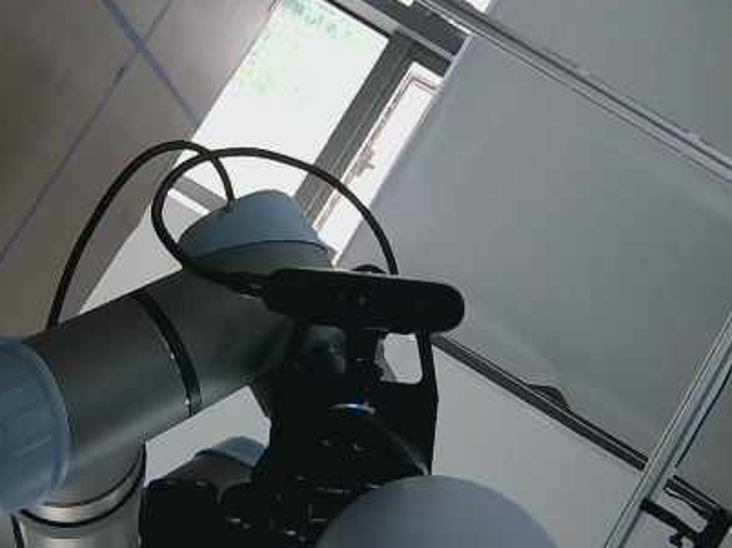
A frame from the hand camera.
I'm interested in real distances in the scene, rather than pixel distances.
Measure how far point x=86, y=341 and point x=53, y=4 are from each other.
About 43 centimeters.
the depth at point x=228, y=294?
About 47 centimeters.
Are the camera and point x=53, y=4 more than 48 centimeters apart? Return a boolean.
True
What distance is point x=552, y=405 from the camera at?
About 264 centimeters.
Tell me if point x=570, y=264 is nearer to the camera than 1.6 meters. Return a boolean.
False
